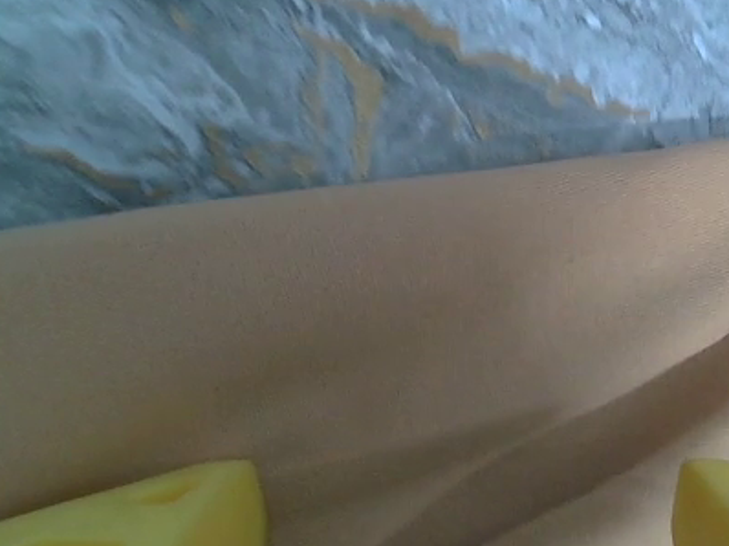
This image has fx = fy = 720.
the spot at pixel (17, 189) distance to camera: 8.8 cm
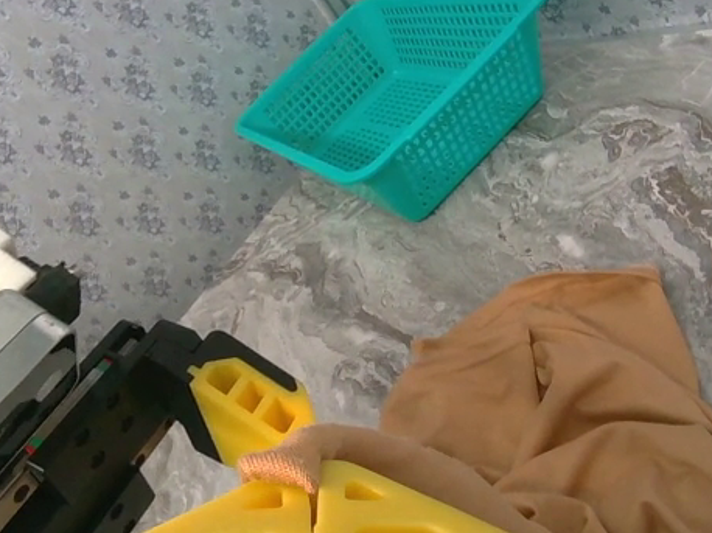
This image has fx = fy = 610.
the spot at pixel (319, 316) distance to camera: 60.7 cm
